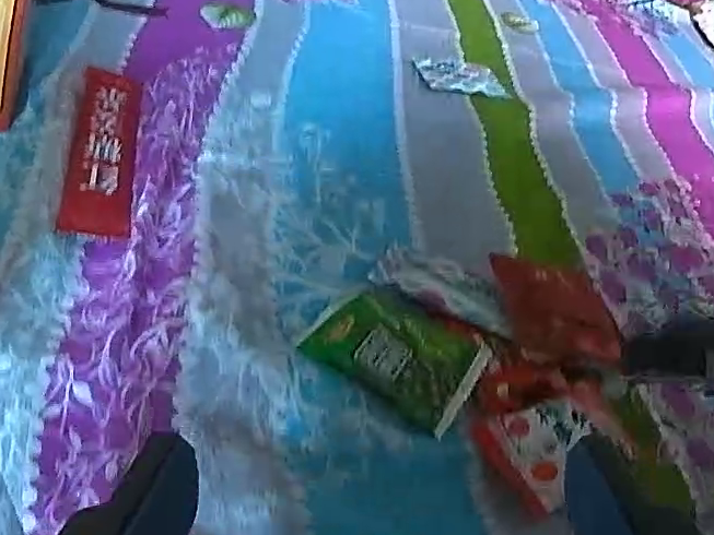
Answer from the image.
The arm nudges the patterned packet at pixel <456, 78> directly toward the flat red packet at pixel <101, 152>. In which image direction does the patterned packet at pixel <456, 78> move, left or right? left
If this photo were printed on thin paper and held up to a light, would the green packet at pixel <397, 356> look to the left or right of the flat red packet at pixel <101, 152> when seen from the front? right
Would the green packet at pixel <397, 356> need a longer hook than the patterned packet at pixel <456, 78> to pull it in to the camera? no
